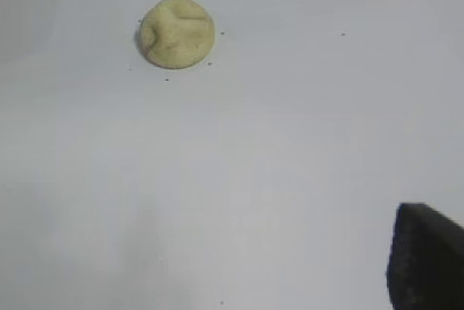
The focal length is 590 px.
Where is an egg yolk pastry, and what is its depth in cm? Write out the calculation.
Location: (177, 31)
Edges: (149, 61), (203, 8)
Span in the image = sqrt((203 - 149)^2 + (61 - 8)^2) = 76 px
Real span ≈ 6.3 cm
Depth = focal length * real span / span in the image = 590 * 6.3 / 76 = 48.9 cm
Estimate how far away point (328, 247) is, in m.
0.381
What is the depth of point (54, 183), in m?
0.423
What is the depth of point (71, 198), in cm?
41.4
